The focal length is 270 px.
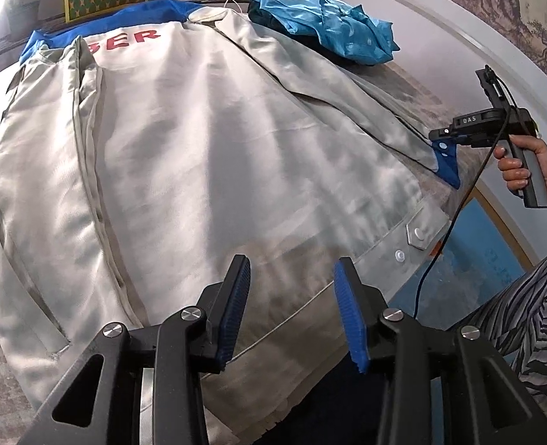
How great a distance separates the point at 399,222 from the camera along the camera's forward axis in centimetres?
24.1

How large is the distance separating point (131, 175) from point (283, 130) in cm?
15.9

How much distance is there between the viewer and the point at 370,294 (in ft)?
0.32

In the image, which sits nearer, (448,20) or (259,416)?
(259,416)

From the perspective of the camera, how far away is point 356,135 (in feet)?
0.99

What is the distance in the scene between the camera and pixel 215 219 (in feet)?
0.66

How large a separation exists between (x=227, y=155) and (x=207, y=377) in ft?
0.59

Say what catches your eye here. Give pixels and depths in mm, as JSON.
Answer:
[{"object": "grey jacket", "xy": [185, 165], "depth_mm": 220}]

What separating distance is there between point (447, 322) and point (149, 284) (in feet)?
2.58

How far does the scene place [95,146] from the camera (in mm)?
211

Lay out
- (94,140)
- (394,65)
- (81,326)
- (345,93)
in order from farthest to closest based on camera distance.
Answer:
(394,65) > (345,93) > (94,140) > (81,326)

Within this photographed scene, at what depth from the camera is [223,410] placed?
138mm

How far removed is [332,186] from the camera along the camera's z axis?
0.25 metres

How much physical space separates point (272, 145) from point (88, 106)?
0.21 metres

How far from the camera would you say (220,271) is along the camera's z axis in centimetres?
18.0

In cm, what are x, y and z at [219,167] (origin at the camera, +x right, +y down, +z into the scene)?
(-4.7, -4.6, 22.4)

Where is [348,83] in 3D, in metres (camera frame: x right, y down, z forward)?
(0.109, -0.202, 0.344)

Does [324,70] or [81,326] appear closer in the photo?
[81,326]
